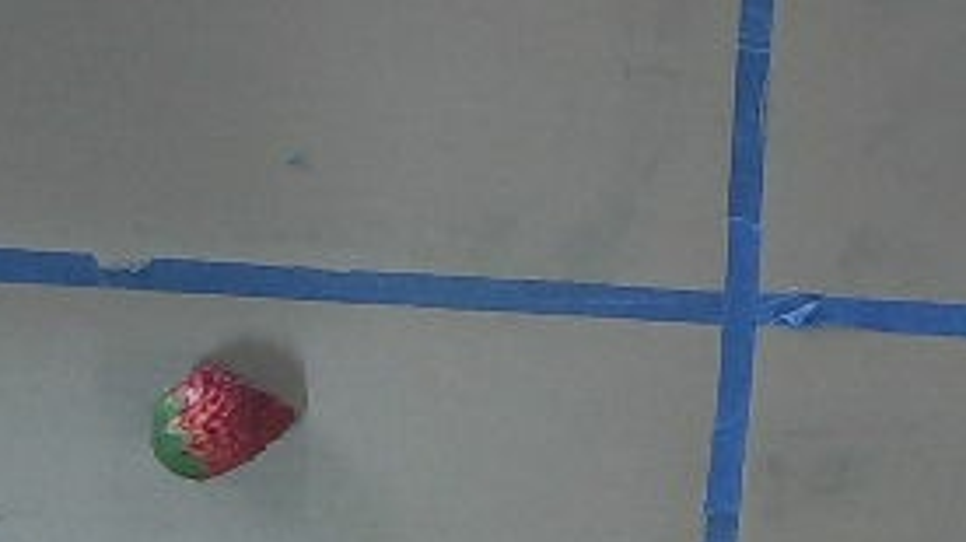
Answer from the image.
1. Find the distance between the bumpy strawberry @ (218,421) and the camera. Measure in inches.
17.9 in
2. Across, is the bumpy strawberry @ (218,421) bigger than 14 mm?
Yep
